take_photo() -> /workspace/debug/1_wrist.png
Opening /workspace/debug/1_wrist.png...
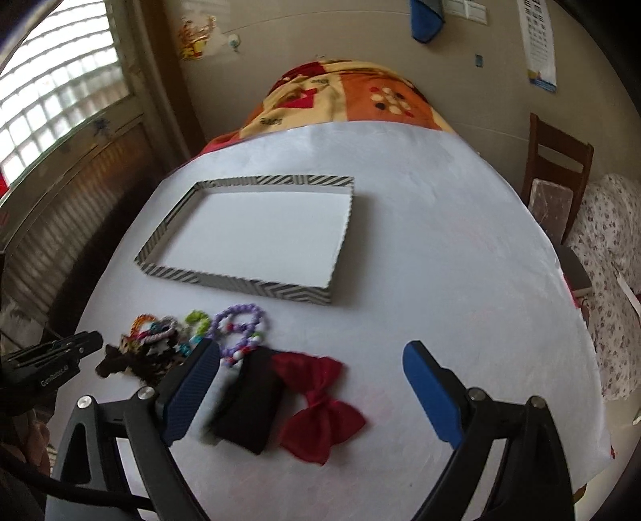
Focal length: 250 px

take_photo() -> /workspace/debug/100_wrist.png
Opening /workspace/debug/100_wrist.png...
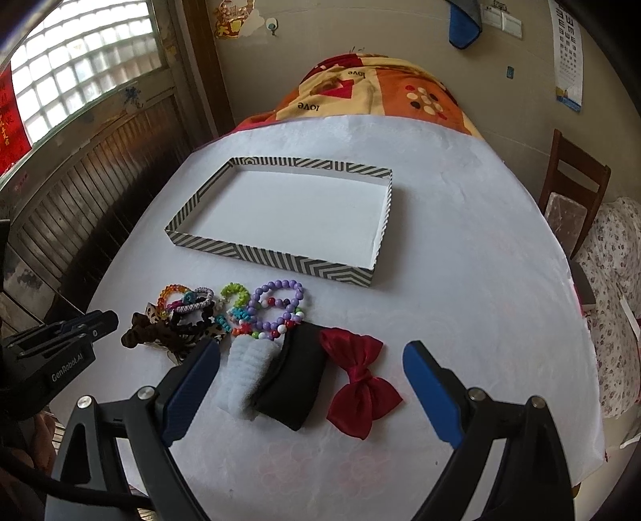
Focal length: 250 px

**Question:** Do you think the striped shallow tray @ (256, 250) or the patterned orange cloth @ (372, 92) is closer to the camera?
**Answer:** The striped shallow tray.

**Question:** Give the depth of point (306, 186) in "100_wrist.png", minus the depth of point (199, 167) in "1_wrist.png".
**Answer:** -8.4 cm.

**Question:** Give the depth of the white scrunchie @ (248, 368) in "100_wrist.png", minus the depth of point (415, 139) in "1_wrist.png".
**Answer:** -22.8 cm.

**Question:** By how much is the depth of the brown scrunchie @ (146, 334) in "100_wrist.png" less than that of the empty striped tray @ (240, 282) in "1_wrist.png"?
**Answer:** 7.1 cm.

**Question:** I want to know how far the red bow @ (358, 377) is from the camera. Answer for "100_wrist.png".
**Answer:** 21.2 cm.

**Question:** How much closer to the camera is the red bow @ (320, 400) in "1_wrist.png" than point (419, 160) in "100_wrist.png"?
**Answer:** 22.4 cm.

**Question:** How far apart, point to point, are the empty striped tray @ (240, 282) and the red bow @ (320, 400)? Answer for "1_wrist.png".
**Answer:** 16.4 cm.

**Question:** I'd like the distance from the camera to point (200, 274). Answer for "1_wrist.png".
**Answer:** 29.9 cm.

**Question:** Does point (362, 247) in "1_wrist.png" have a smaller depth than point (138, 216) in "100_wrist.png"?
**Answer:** Yep.

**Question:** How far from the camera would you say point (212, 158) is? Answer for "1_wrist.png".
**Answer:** 50.2 cm.

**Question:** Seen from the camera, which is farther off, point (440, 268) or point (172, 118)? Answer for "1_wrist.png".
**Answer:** Point (172, 118).

